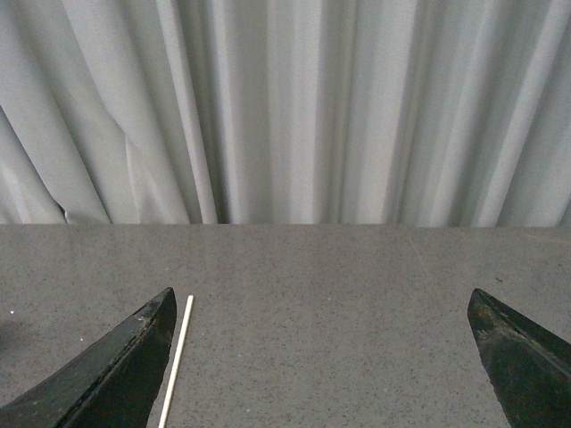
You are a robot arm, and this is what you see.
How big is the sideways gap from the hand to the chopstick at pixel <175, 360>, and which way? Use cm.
left: 13.7
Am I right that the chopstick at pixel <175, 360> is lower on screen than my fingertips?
yes
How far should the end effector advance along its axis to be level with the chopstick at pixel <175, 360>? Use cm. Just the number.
19.7
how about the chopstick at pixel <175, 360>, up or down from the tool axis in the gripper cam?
down
